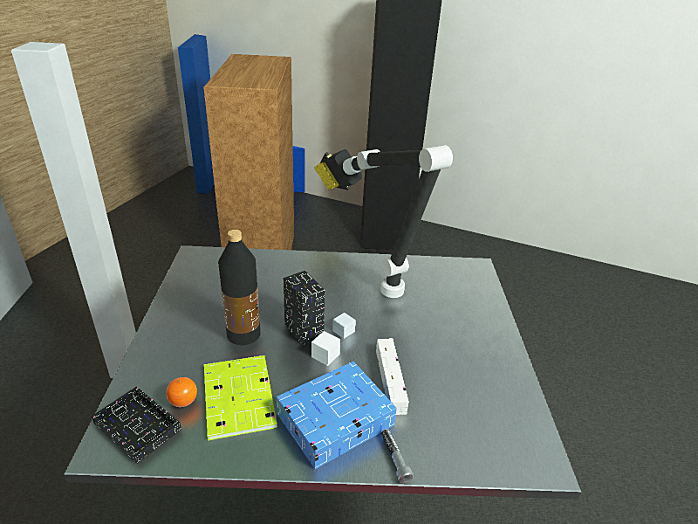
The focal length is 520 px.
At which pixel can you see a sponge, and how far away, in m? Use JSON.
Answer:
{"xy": [326, 175], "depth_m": 1.770}

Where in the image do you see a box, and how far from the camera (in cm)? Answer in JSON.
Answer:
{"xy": [392, 375], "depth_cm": 122.0}

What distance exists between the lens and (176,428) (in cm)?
110.6

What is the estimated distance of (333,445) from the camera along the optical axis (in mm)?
1050

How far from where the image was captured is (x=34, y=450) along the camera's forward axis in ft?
6.974

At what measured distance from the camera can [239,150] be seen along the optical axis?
2.576 meters

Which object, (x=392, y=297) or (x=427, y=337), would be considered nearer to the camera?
(x=427, y=337)

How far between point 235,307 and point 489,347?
667 mm

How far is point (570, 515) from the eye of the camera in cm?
199.5

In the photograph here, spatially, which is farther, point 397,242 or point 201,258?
point 201,258

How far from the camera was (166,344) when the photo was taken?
1332 mm

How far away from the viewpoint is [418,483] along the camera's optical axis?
1.040 metres

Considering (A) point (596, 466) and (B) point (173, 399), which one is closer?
(B) point (173, 399)

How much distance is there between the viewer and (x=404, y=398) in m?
1.163

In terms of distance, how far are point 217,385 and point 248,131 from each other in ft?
5.284

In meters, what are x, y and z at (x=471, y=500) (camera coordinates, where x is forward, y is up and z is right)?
(2.028, -0.929, 0.477)

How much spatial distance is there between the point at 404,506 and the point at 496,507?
35.8 centimetres

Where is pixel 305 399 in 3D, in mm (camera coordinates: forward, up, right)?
(1128, -298, -94)

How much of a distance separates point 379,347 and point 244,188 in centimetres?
163.6

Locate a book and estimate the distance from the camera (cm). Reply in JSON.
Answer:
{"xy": [238, 397], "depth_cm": 118.4}
